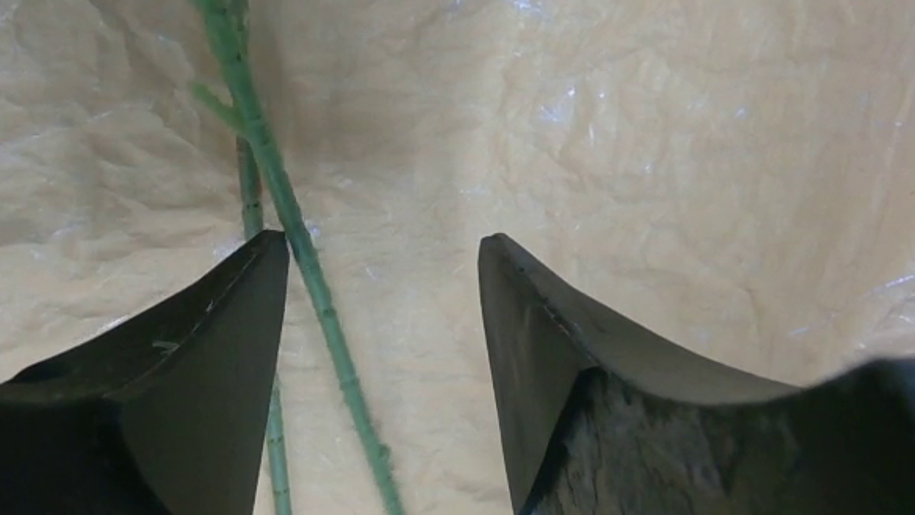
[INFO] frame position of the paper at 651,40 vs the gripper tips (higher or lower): Higher.
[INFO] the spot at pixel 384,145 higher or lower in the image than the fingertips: Higher.
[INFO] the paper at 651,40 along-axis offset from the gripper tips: 2.1 in.
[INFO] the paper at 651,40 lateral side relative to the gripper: Right.
